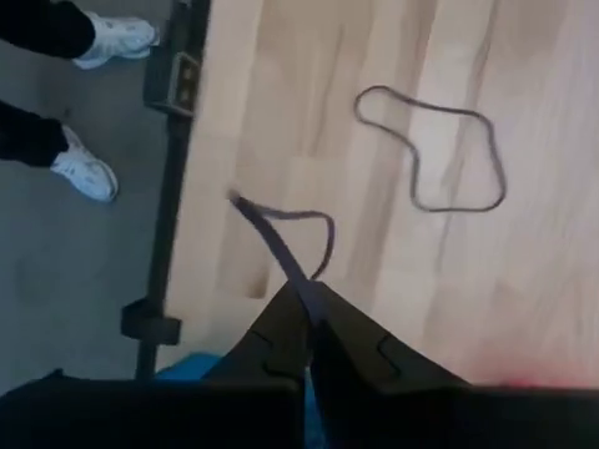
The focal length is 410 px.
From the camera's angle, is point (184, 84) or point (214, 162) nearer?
point (184, 84)

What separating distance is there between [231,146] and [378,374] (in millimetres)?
313

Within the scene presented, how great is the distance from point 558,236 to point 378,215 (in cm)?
14.2

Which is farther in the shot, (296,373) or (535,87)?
(535,87)

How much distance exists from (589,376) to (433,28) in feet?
1.018

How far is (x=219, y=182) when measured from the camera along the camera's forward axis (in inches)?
13.98

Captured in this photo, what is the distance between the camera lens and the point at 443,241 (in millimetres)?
345

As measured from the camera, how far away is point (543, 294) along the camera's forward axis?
34.2 cm

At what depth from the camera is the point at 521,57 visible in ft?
1.074

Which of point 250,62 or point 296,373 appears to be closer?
point 296,373

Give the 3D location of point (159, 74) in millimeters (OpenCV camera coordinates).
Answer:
(-107, -114, 299)

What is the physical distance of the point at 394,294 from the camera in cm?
35.2

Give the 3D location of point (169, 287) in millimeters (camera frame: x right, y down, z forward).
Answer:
(-122, 59, 368)

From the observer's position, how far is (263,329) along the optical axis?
0.075m

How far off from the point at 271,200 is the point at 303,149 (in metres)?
0.052

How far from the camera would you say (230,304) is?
36.5cm

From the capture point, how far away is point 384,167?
343mm

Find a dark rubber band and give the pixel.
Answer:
(301, 237)
